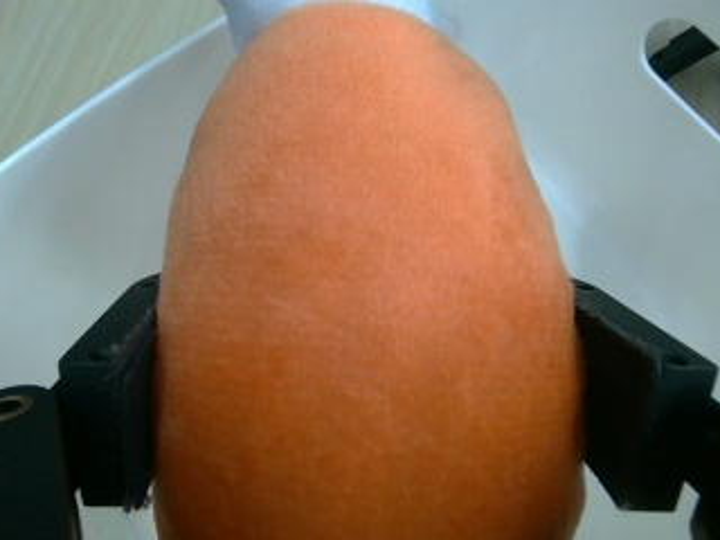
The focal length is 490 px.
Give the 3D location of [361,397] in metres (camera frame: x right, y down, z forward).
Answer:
(0.000, 0.016, 0.061)

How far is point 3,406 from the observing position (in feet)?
0.203

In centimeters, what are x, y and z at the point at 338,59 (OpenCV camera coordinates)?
(-0.3, -3.2, 7.4)

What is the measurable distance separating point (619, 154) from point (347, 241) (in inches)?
8.32

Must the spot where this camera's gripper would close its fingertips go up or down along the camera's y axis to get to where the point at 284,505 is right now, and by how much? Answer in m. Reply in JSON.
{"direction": "down", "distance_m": 0.022}

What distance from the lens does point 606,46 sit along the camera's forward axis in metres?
0.211

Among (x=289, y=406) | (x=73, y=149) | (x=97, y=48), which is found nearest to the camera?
(x=289, y=406)

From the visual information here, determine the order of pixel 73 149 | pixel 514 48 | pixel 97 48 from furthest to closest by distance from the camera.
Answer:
pixel 97 48
pixel 514 48
pixel 73 149

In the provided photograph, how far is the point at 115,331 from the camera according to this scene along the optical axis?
0.228 ft

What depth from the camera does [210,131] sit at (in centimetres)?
7.6

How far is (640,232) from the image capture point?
241 mm

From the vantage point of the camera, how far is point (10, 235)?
12.9 centimetres

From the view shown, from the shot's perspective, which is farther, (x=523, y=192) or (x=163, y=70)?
(x=163, y=70)

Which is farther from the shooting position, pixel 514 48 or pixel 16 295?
pixel 514 48

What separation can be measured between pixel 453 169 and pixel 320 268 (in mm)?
24

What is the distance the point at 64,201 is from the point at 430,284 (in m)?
0.125

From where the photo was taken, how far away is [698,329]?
0.773 ft

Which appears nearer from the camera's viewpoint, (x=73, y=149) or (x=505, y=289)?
(x=505, y=289)

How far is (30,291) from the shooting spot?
5.71 inches

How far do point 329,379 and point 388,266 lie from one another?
16 mm

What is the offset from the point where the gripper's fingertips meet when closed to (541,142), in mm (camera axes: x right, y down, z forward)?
(94, -73, 148)

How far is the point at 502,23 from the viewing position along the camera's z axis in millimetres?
229

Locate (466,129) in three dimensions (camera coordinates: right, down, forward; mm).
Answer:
(16, -21, 75)

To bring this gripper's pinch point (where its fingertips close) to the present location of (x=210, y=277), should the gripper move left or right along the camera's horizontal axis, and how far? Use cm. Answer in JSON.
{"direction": "left", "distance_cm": 2.0}

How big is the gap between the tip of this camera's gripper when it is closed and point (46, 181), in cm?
9.3

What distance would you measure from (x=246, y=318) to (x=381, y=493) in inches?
1.10

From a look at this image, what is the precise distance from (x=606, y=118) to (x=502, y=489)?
0.211 metres
